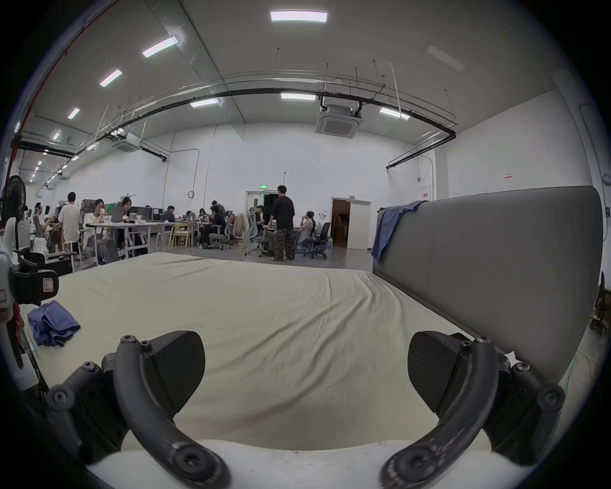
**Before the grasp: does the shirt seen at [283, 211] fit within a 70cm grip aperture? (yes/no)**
Yes.

